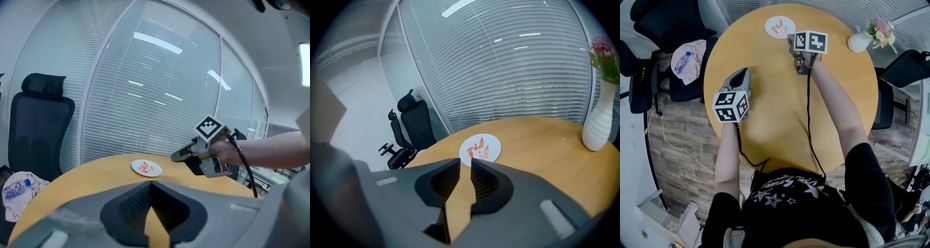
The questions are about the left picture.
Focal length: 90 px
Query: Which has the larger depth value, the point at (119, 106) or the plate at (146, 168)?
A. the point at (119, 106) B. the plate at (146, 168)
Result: A. the point at (119, 106)
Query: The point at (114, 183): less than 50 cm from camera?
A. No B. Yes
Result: B. Yes
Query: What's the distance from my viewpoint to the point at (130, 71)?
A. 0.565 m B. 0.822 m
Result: A. 0.565 m
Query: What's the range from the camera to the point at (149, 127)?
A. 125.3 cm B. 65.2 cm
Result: B. 65.2 cm
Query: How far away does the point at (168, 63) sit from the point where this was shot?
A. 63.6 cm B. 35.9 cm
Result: A. 63.6 cm
